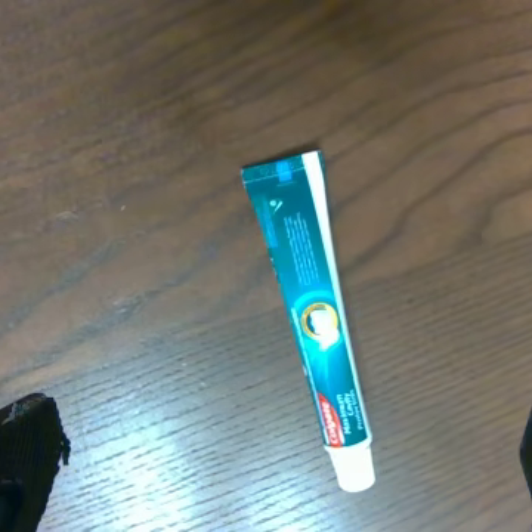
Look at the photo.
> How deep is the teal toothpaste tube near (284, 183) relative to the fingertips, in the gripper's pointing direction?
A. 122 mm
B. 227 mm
A
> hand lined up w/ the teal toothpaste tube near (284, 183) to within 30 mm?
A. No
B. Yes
B
